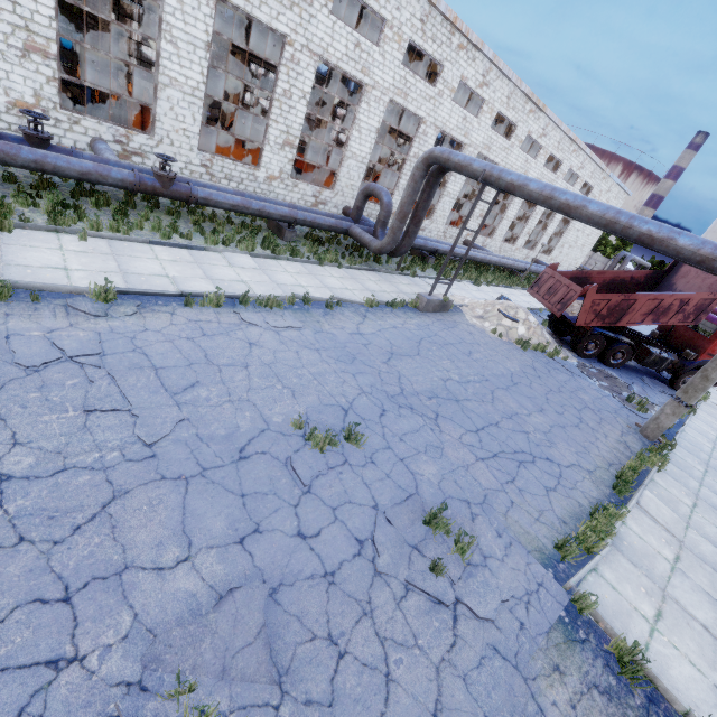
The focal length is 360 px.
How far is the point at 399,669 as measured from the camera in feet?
12.5

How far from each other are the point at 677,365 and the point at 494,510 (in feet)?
56.3

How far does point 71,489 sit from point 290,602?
282 centimetres

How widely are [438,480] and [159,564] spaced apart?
441cm

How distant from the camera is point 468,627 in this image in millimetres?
4426

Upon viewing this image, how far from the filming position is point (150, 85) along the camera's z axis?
1620 inches

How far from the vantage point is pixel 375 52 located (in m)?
17.0

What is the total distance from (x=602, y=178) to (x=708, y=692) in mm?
45010

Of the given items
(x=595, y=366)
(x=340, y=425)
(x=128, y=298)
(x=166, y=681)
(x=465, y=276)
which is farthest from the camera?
(x=465, y=276)

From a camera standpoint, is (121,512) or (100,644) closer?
(100,644)

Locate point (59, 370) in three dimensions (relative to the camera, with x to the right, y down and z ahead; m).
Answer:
(-4.53, 0.18, 5.44)

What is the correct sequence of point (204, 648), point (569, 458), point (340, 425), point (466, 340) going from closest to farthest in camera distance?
1. point (204, 648)
2. point (340, 425)
3. point (569, 458)
4. point (466, 340)

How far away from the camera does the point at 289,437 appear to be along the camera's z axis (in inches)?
236

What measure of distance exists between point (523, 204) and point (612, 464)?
42805mm

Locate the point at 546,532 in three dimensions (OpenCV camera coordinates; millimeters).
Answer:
(3292, 3056, 6289)

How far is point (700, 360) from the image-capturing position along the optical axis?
54.9 feet

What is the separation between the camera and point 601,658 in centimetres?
472

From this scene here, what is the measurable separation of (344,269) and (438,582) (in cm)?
1223

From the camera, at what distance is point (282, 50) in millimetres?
14984

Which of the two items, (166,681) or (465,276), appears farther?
(465,276)

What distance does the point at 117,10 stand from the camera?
23.6 meters

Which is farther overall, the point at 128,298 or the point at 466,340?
the point at 466,340

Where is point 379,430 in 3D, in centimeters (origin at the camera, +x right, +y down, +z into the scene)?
(40, 141, 697)
